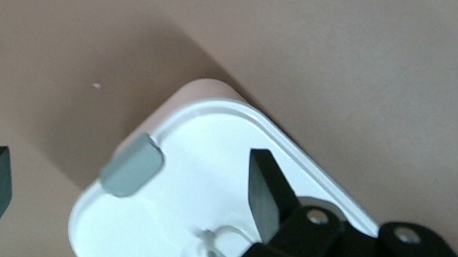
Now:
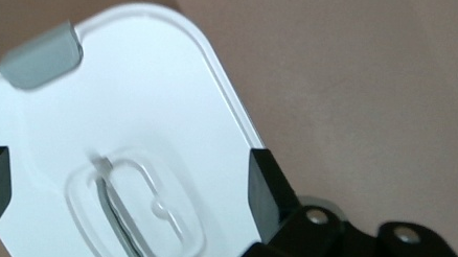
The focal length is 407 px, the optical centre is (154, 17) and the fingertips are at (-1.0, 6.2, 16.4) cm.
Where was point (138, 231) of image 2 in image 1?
out of view
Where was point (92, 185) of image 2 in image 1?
[202, 253]
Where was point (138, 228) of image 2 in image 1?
out of view
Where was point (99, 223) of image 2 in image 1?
out of view
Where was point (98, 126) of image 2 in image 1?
[194, 207]
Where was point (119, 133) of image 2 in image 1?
[213, 207]
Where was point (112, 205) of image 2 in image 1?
out of view
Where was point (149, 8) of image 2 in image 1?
[205, 104]
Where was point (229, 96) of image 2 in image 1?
[296, 155]
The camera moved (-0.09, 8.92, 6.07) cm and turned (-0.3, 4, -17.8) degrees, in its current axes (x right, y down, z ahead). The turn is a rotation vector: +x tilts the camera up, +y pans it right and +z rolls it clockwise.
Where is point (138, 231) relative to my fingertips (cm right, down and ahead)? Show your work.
Same point in image 1: out of view, so can't triangulate
Estimated depth ≈ 33.7 cm
Right of the camera ≈ -1.4 cm
Down from the camera ≈ 17.9 cm
From the fingertips = (right, down, depth) − fingertips = (-1.4, 17.9, 33.7) − (-1.0, 6.2, 16.4) = (-0.4, 11.7, 17.3) cm
Between the fingers? no
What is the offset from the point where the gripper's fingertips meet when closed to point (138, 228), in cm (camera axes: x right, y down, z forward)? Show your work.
Same point in image 1: out of view, so can't triangulate
Estimated depth ≈ 33.7 cm
Right of the camera ≈ -1.4 cm
Down from the camera ≈ 17.7 cm
From the fingertips = (right, down, depth) − fingertips = (-1.4, 17.7, 33.7) − (-1.0, 6.2, 16.4) = (-0.4, 11.5, 17.3) cm
Between the fingers? no
